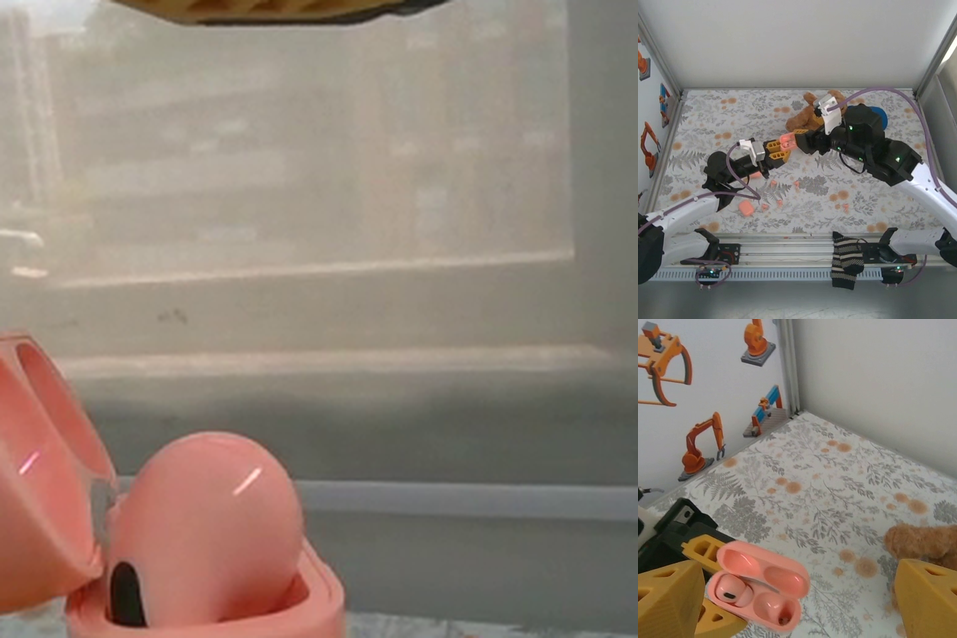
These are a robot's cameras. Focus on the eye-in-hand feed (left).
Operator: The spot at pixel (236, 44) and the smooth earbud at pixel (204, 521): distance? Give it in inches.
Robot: 30.3
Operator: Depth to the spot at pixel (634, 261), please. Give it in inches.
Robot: 29.9
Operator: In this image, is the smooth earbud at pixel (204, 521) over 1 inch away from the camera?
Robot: yes
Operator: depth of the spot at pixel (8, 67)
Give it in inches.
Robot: 33.0
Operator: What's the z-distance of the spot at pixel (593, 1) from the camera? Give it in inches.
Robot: 28.7
